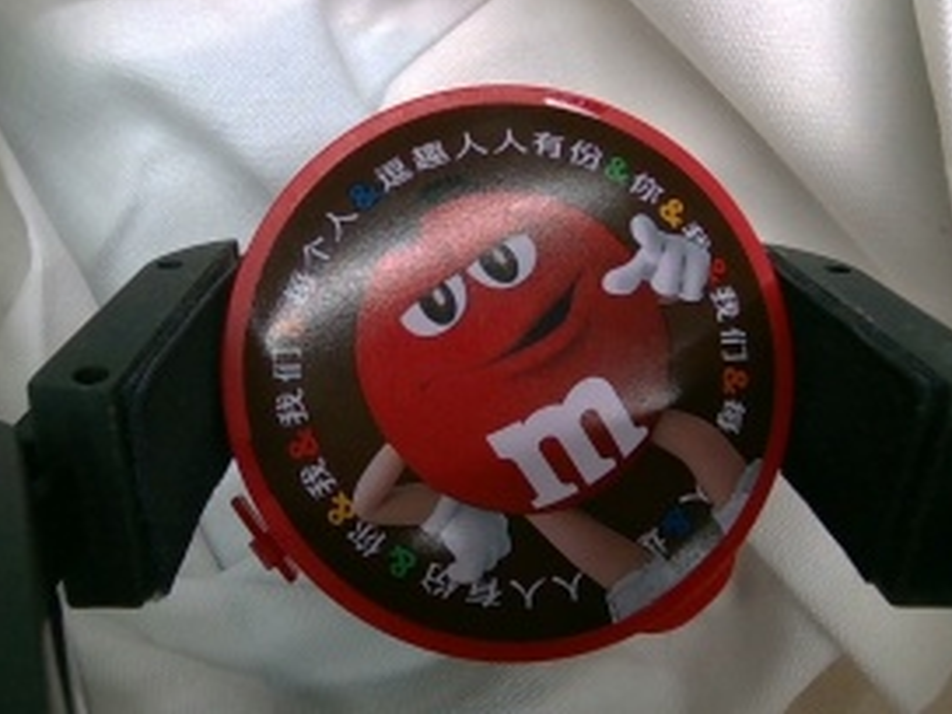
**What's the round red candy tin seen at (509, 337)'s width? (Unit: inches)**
~2.3 inches

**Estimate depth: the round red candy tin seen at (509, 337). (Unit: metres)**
~0.077 metres

